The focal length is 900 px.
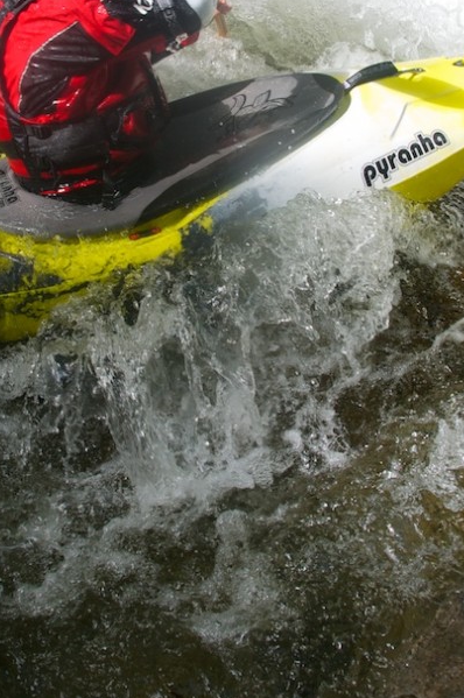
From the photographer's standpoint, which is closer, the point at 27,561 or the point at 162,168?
the point at 27,561

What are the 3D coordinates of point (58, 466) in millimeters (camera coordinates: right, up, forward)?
(-596, -394, 3204)

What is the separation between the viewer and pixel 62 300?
3.35 meters

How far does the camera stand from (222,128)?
3.57 metres

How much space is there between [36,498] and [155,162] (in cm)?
130

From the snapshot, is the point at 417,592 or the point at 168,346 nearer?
the point at 417,592

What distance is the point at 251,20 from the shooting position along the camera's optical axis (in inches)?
199

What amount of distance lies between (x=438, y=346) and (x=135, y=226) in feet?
4.00

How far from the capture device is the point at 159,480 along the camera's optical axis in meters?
3.12

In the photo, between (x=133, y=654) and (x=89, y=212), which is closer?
(x=133, y=654)

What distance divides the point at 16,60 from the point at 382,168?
151 cm

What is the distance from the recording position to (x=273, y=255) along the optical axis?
3506 mm

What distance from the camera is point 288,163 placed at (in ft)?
11.5

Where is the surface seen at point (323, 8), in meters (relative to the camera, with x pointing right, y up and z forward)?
(0.55, 2.02, 5.15)

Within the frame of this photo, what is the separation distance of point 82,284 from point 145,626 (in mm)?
1228

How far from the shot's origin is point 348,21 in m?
5.10

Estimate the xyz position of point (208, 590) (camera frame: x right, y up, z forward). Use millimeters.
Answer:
(-70, -681, 2754)

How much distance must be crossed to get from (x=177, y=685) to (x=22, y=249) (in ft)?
5.14

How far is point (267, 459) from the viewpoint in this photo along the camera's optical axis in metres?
3.14

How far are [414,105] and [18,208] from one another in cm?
165

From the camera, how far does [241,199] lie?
3.46 m
